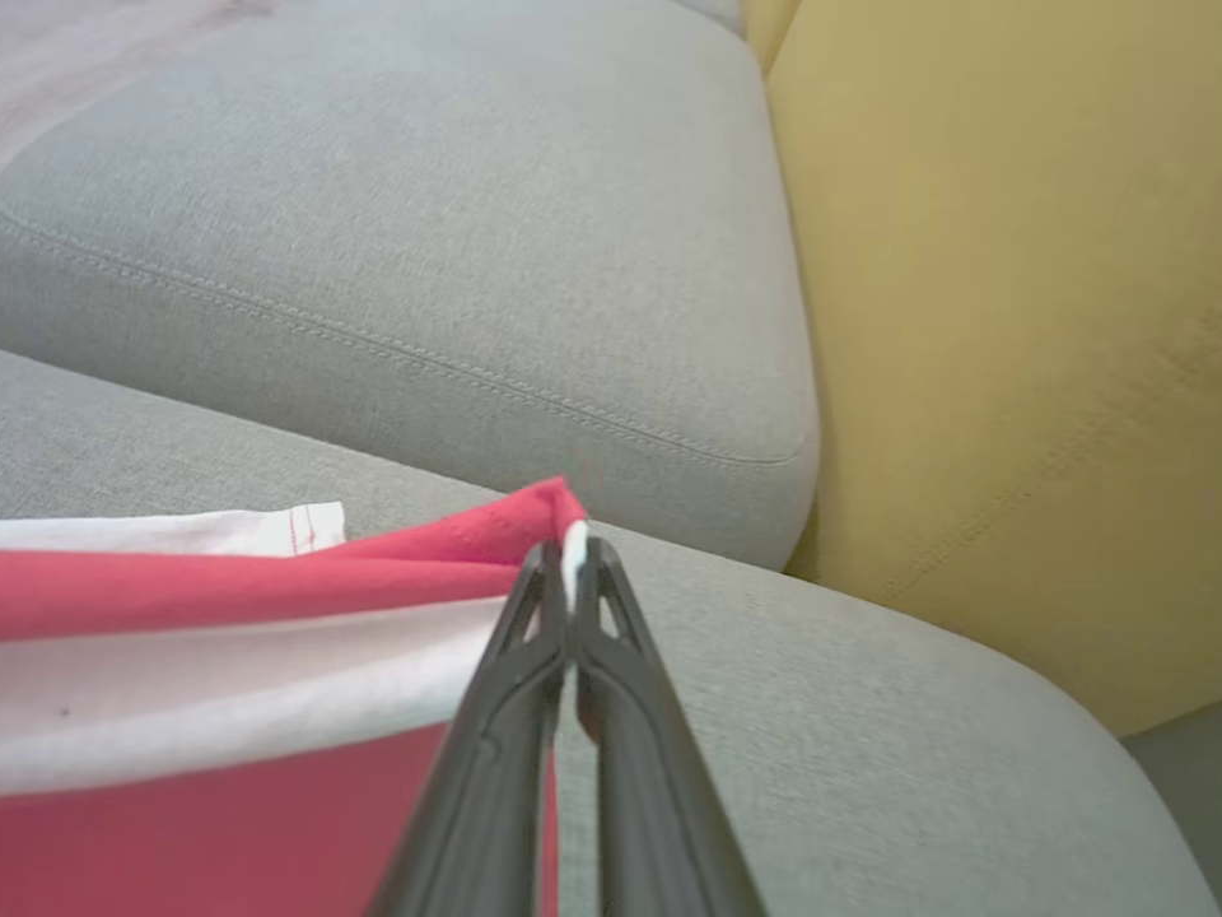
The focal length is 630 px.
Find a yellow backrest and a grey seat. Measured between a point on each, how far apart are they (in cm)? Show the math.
Yellow backrest: pixel (1080, 170), depth ≈ 32.8 cm
Grey seat: pixel (406, 233), depth ≈ 37.3 cm
Gap across the image ≈ 37.4 cm
Depth gap = 37.3 - 32.8 = 4.5 cm
Total distance = √(gap across the image² + depth gap²) = √(37.4² + 4.5²) = 37.7 cm
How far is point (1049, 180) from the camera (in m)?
0.347
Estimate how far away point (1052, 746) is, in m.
0.269
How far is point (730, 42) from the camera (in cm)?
96.8
